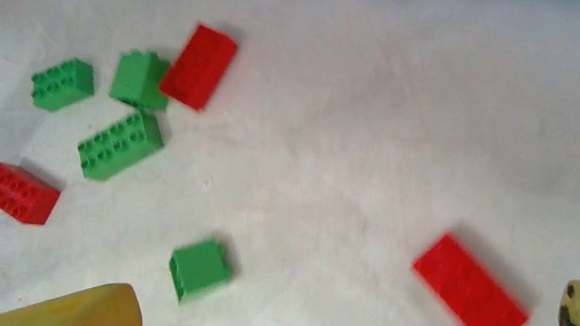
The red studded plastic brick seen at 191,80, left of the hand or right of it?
left
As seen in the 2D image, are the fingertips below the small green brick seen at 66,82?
yes
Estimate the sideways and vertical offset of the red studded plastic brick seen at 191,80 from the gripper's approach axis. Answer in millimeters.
119 to the left / 28 down
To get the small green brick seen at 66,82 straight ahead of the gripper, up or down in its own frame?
down
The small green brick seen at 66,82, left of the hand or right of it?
left
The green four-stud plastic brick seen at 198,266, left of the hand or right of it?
left
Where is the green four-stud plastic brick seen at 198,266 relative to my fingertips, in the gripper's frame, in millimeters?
98 to the left / 127 down / 151 forward
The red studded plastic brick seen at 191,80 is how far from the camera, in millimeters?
327
